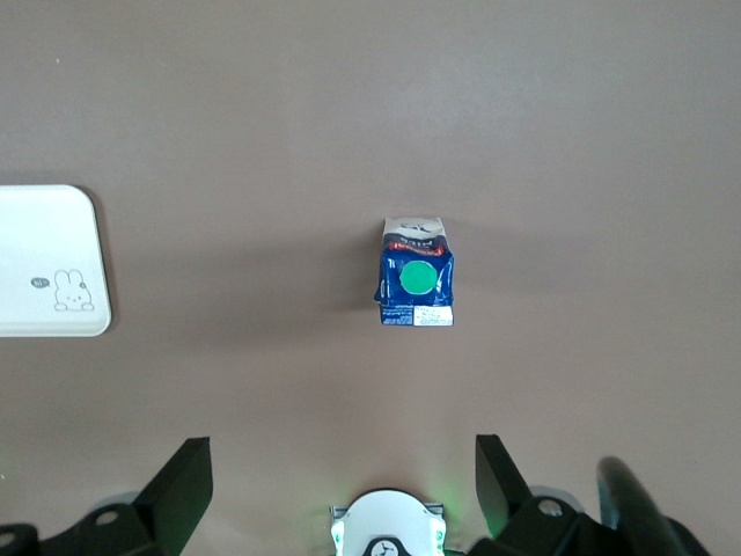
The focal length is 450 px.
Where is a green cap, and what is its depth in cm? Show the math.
Pixel: (418, 277)
Opposite edges: (400, 278), (437, 278)
Size in the image = 437 - 400 = 37 px
Physical size: about 3.5 cm
Depth = focal length * physical size / size in the image = 450 * 3.5 / 37 = 42.6 cm
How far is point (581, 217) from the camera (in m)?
0.603
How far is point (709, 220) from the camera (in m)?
0.598
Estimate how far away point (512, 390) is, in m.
0.671
